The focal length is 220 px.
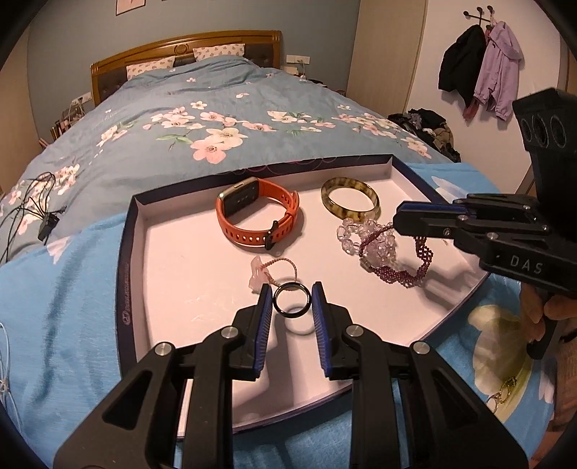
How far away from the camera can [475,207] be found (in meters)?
0.121

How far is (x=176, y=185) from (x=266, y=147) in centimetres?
28.5

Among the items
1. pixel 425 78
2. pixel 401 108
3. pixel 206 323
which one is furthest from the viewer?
pixel 401 108

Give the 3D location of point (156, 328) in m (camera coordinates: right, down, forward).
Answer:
(-0.089, 0.063, 0.117)

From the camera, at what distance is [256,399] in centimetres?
9.8

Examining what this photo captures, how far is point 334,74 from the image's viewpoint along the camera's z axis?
1974 millimetres

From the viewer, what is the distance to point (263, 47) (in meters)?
1.458

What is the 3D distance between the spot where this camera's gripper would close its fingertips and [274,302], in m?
0.015

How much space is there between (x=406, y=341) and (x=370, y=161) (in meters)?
0.202

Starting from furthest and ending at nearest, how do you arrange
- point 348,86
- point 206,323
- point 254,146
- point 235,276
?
point 348,86
point 254,146
point 235,276
point 206,323

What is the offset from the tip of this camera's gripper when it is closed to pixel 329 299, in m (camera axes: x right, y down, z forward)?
(0.027, 0.011, 0.017)

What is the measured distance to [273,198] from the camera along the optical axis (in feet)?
0.696

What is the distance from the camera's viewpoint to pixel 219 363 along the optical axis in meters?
0.061

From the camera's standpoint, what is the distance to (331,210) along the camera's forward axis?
0.206 metres

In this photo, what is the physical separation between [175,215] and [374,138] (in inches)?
23.83

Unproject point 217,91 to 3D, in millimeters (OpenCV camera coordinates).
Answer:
(-360, -701, 892)

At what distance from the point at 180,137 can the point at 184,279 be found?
1.216ft

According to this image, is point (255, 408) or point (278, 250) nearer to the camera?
point (255, 408)

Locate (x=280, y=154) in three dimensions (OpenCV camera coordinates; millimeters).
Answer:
(-20, -151, 410)

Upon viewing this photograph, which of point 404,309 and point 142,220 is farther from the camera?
point 142,220

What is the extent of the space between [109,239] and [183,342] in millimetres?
130

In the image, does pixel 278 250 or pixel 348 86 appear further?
pixel 348 86

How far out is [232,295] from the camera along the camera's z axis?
0.468 ft

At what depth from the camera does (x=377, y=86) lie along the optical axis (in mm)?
1733

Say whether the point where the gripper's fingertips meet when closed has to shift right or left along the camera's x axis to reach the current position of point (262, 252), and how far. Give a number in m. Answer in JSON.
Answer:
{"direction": "left", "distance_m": 0.022}

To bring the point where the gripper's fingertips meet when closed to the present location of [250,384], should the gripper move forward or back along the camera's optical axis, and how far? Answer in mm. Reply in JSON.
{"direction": "back", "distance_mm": 26}

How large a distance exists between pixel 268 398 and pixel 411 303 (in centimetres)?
12.2
